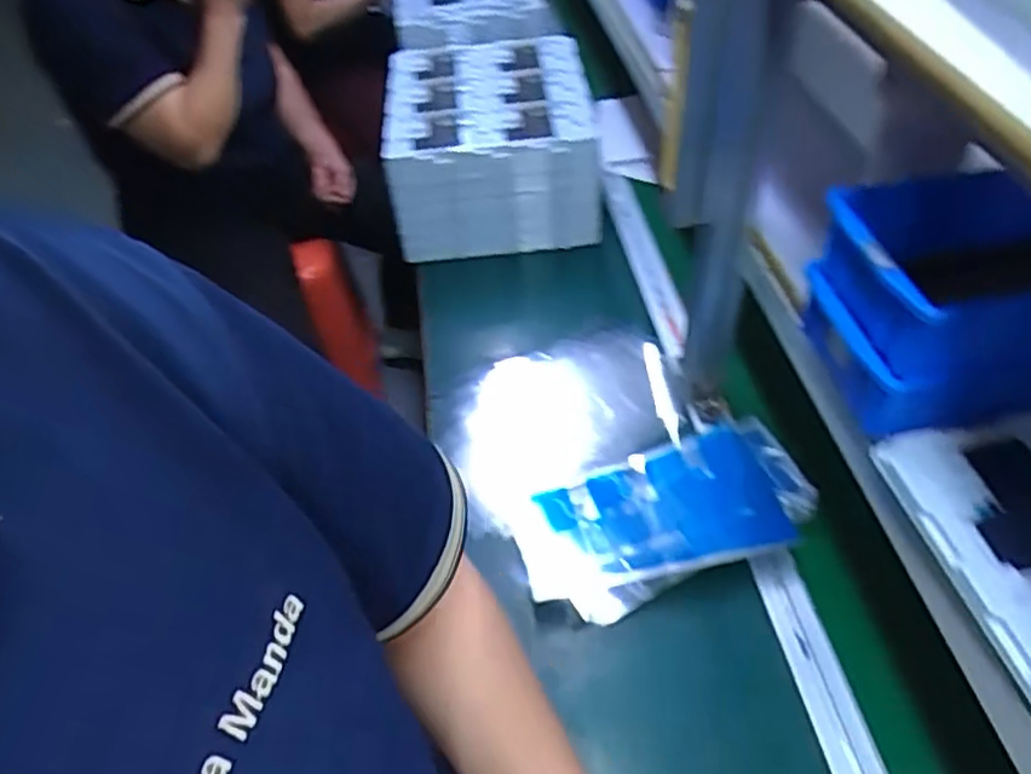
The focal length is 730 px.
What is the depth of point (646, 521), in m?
0.700
